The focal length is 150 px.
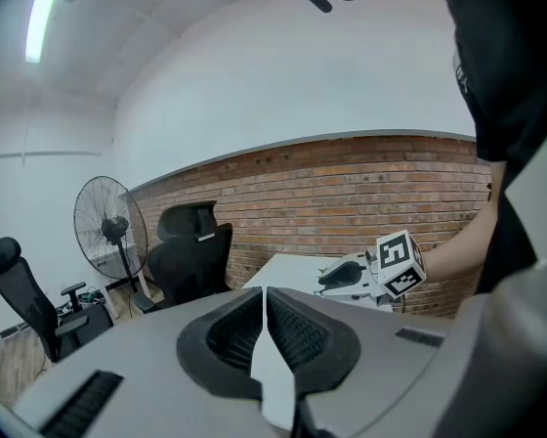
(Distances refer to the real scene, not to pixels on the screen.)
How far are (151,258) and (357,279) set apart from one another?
66.7 cm

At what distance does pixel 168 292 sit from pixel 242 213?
26.72 inches

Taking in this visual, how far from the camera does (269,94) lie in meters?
0.677

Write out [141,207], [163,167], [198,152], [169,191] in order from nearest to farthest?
[198,152], [163,167], [169,191], [141,207]

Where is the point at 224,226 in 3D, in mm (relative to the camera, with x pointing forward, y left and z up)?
(836, 289, -45)

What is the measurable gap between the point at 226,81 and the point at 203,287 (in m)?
1.343

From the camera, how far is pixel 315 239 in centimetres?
91.5

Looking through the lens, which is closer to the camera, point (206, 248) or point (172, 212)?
point (172, 212)

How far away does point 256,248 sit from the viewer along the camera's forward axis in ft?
3.499

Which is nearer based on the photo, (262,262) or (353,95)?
(353,95)

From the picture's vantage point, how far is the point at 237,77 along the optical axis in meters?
0.700

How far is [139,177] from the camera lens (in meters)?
1.240

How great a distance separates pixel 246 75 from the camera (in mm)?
681

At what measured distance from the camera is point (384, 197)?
2.424 ft

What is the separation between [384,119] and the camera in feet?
1.755

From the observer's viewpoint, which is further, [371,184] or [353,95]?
[371,184]

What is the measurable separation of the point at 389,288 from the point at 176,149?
1.419 meters

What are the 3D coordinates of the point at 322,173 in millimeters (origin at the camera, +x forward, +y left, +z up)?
(823, -290, 263)

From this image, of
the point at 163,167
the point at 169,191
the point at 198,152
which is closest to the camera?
the point at 198,152

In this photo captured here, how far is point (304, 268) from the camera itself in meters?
0.813

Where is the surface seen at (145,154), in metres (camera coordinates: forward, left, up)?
(1.141, 1.337, 0.667)

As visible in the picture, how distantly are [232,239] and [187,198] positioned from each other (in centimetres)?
58.6

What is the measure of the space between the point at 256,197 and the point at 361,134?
725 millimetres
